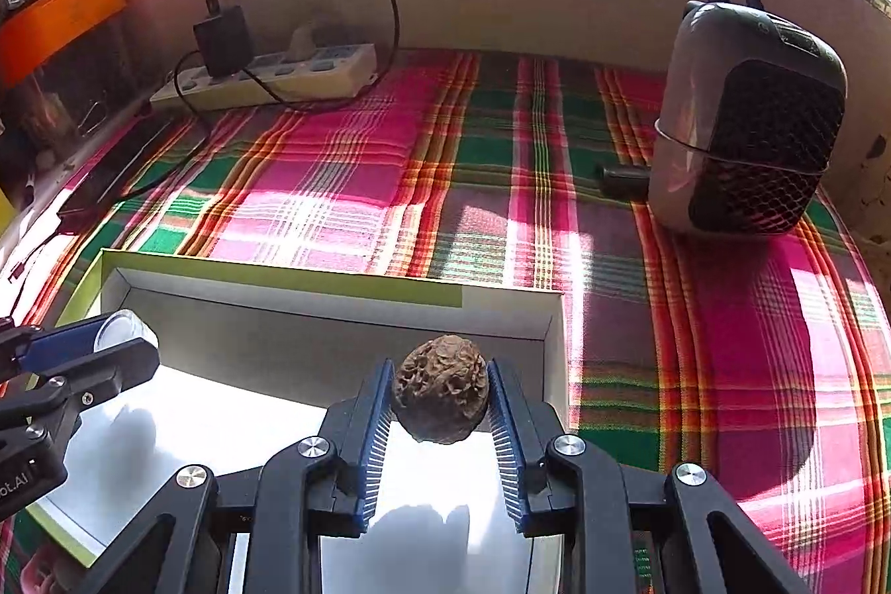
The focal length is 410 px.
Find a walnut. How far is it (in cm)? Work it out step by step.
Pixel: (439, 383)
Edge pixels: (395, 384), (488, 393)
Size in the image = √((488 - 395)² + (393 - 384)²) = 93 px
True size ≈ 2.5 cm
Distance = focal length · true size / size in the image = 410 · 2.5 / 93 = 11.0 cm
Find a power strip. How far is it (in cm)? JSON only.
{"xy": [337, 72], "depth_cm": 31.1}
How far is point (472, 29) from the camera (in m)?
0.372
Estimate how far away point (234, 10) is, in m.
0.310
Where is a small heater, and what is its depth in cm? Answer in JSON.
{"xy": [749, 123], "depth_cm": 13.8}
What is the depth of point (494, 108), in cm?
30.3
